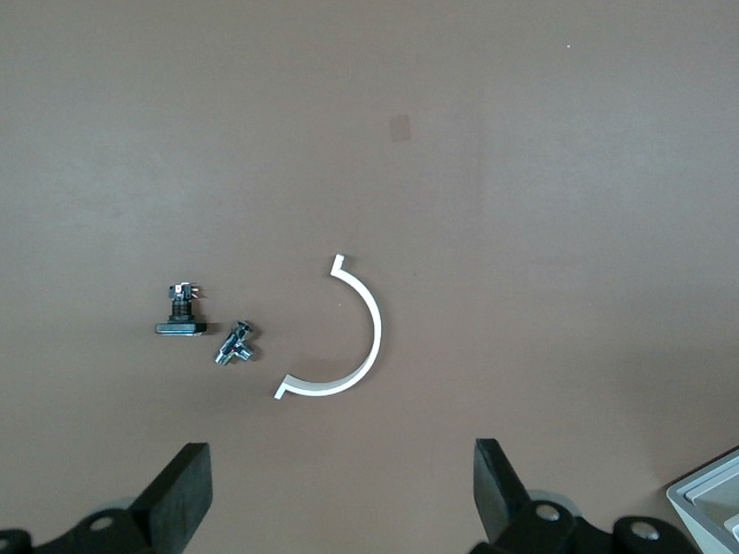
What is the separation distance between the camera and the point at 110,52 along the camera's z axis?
51.8 cm

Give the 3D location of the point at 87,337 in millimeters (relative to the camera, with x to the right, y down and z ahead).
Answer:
(-360, 70, 559)

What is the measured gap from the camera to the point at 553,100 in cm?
51.2

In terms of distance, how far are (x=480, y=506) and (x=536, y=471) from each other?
491 millimetres

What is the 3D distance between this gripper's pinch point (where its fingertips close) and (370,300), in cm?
37.1

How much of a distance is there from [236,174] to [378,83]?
0.648ft

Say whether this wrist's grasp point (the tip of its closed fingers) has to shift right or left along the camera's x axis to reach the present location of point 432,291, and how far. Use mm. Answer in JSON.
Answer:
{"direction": "right", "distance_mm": 82}

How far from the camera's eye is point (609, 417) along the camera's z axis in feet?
1.818

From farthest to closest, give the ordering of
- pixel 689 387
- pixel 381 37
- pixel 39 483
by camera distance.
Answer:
pixel 39 483, pixel 689 387, pixel 381 37

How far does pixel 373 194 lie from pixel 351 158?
0.049 m

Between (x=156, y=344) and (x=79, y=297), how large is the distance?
0.368 ft

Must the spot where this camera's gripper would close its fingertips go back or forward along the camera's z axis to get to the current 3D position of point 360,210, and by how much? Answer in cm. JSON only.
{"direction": "forward", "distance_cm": 36.8}

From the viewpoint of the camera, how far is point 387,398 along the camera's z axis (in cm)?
55.8

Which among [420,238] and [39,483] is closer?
[420,238]

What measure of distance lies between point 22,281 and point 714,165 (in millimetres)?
845

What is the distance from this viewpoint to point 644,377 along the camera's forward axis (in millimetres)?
547

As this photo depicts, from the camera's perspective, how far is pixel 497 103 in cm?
51.4

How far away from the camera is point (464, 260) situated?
536mm

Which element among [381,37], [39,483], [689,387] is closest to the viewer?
[381,37]

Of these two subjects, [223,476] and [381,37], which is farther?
[223,476]

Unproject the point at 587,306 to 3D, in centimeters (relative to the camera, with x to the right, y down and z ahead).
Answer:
(25.9, 3.0, 53.9)

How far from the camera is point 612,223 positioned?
527 mm

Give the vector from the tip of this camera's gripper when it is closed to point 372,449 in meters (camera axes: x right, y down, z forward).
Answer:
(0.009, 0.151, 0.403)

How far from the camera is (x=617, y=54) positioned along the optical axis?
50.5 centimetres

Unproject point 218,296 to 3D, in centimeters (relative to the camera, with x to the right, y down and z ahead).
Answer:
(-18.9, 1.7, 54.8)

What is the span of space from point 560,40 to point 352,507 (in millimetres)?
619
